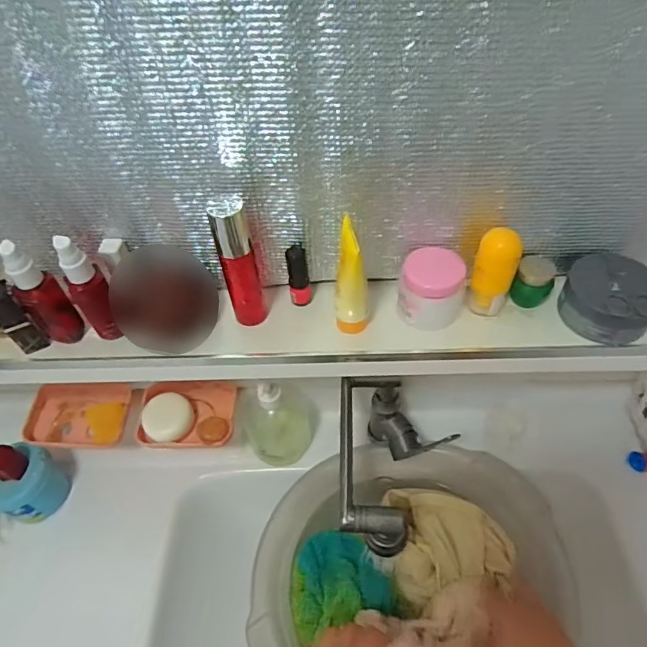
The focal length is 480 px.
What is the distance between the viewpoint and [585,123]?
37.2 cm

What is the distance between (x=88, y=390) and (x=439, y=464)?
496 millimetres

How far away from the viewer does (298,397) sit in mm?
674

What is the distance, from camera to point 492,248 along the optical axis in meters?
0.427

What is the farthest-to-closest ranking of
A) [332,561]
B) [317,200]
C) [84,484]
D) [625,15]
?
[84,484] → [332,561] → [317,200] → [625,15]

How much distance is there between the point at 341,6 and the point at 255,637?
0.584m

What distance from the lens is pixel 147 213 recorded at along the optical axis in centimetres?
44.1

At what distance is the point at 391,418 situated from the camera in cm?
64.0

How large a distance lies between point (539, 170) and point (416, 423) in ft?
1.369

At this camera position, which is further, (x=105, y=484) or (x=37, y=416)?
(x=105, y=484)

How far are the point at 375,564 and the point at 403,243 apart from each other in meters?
0.385

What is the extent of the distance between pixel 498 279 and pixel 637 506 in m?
0.421

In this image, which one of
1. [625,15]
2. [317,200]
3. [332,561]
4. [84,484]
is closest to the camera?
[625,15]

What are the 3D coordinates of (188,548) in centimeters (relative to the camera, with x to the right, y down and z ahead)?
(-17.5, 29.3, 63.1)

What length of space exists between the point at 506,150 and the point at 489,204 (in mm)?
54

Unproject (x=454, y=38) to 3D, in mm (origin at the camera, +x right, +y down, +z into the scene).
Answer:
(90, -195, 331)

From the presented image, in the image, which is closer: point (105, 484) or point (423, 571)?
point (423, 571)

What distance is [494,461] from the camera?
619 millimetres

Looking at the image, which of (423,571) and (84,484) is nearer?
(423,571)

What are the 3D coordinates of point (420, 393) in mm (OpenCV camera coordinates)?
(141, 102, 705)

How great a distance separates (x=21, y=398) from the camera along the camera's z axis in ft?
2.438

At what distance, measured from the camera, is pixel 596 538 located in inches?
24.47

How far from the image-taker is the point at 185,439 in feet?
2.056
